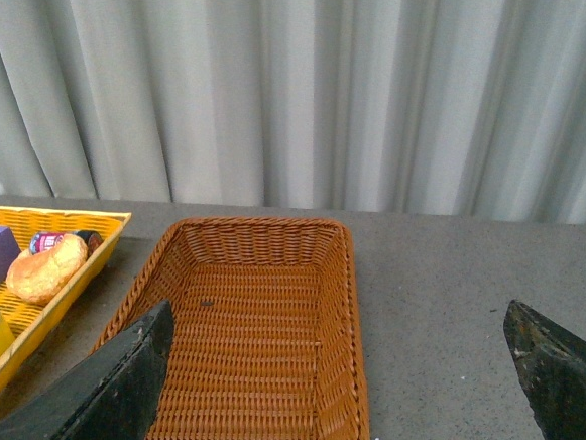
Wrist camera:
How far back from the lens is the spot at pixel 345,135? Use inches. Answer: 26.9 inches
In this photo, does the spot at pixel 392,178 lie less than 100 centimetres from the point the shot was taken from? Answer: yes
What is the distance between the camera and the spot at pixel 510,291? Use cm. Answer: 52.1 centimetres
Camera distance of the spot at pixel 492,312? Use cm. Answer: 48.6 centimetres
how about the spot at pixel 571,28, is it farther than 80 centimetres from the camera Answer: no
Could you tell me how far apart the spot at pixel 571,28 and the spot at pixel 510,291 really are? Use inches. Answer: 14.3 inches
